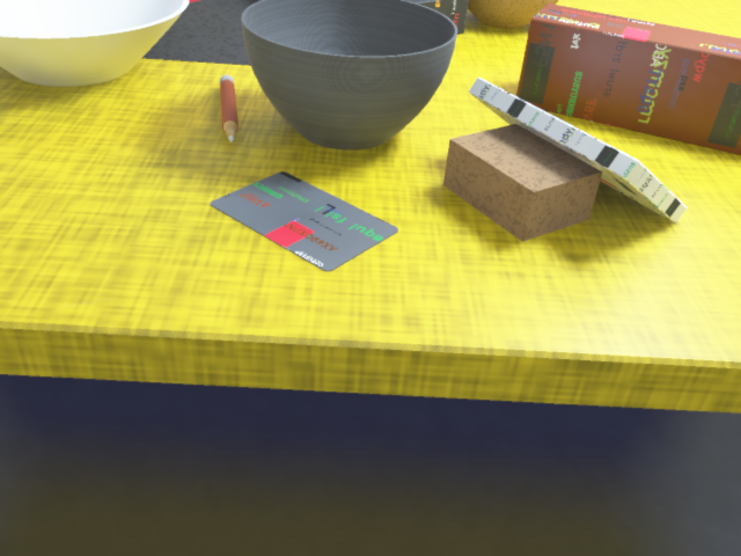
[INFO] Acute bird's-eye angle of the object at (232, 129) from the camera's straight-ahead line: 14 deg
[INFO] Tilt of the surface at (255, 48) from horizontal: 84 deg
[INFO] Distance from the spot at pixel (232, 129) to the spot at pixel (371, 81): 0.10 m
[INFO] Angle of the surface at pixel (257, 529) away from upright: 90 deg
